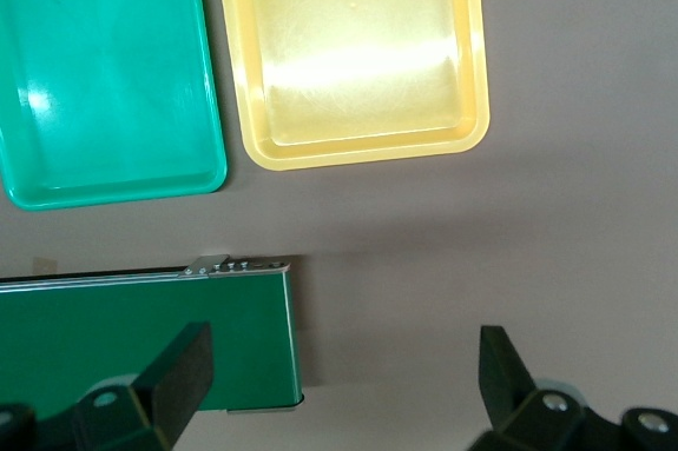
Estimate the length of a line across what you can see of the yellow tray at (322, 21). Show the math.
Actual size: about 26.2 cm
Endpoints: (228, 29), (480, 10)
Size in pixels = sqrt((480 - 228)^2 + (29 - 10)^2) = 253 px
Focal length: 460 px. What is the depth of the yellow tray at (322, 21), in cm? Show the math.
Depth = focal length * actual size / size in pixels = 460 * 26.2 / 253 = 47.6 cm
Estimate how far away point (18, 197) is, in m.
0.508
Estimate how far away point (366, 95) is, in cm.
50.8
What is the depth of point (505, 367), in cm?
12.0
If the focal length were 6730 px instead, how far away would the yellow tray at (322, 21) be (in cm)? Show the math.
Depth = focal length * actual size / size in pixels = 6730 * 26.2 / 253 = 696.9 cm
